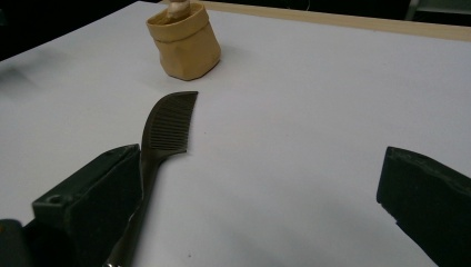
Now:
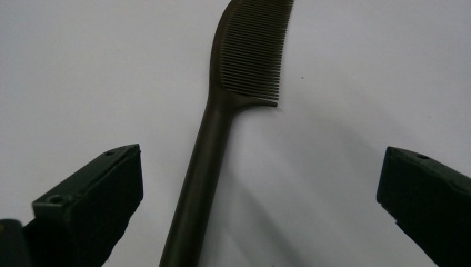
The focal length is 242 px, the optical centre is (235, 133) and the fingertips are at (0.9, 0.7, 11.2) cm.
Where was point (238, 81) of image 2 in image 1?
[160, 143]
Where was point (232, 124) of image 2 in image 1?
[158, 170]
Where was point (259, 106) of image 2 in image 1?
[175, 154]
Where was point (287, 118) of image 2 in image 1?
[195, 158]
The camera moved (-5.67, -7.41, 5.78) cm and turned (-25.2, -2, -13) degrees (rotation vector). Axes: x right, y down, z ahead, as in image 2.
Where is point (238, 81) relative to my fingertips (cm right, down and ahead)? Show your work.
Match in image 1: (160, 143)
Lens distortion: small
Without the rotation = (160, 143) rotated by (25.2, 2, 13) degrees = (175, 14)
Shift in y = 14 - 81 = -67 px
Pixels from centre = 14 - 133 = -119 px
Depth = (focal length * move down - pixels from centre * move ahead) / shift = (242 * (-7.41) - (-119) * 5.78) / (-67) = (-1793.22 - (-687.82)) / (-67) = -1105.4 / (-67) = 16.5 cm
Right of the camera = (x - centre x) * depth / focal length = (238 - 235) * 16.5 / 242 = 0.2 cm
Down from the camera = (y - centre y) * depth / focal length = (81 - 133) * 16.5 / 242 = -3.5 cm
From the fingertips = (right, down, depth) - fingertips = (0.2, -3.5, 16.5) - (0.9, 0.7, 11.2) = (-0.7, -4.2, 5.3) cm
Between the fingers? no
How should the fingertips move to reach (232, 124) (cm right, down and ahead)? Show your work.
Match in image 1: (158, 170)
Lens distortion: small
Without the rotation = (158, 170) rotated by (25.2, 2, 13) degrees = (170, 44)
Shift in y = 44 - 124 = -80 px
Pixels from centre = 44 - 133 = -89 px
Depth = (focal length * move down - pixels from centre * move ahead) / shift = (242 * (-7.41) - (-89) * 5.78) / (-80) = (-1793.22 - (-514.42)) / (-80) = -1278.8 / (-80) = 16.0 cm
Right of the camera = (x - centre x) * depth / focal length = (232 - 235) * 16.0 / 242 = -0.2 cm
Down from the camera = (y - centre y) * depth / focal length = (124 - 133) * 16.0 / 242 = -0.6 cm
From the fingertips = (right, down, depth) - fingertips = (-0.2, -0.6, 16.0) - (0.9, 0.7, 11.2) = (-1.1, -1.3, 4.8) cm
Between the fingers? no
